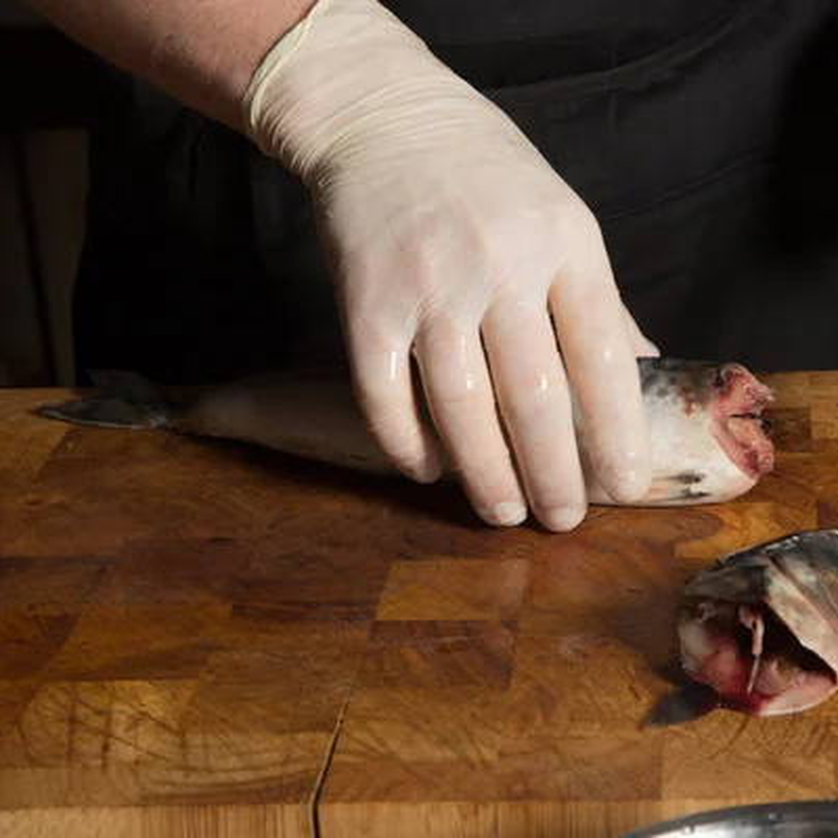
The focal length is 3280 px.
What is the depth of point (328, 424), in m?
1.115
